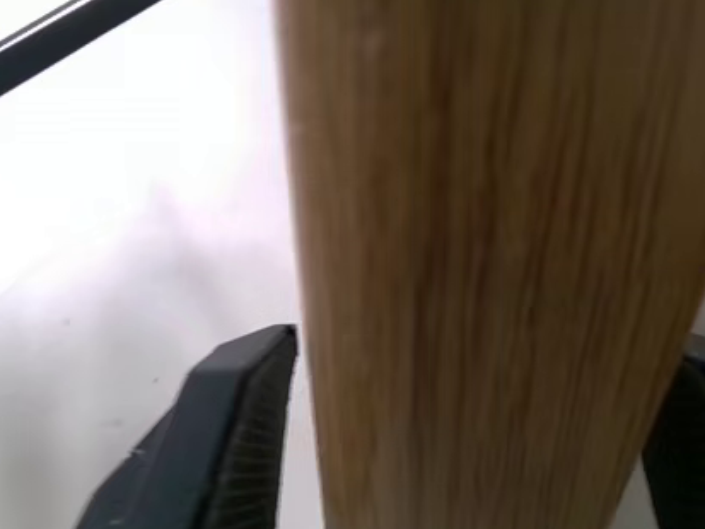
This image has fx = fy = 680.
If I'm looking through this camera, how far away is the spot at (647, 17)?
5.2 cm

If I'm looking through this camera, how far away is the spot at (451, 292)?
6.1 cm

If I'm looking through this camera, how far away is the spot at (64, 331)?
32.5 cm

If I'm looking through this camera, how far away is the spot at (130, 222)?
38.2 cm

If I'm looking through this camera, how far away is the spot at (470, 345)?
6.3 cm

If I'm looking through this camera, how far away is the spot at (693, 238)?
5.9 cm

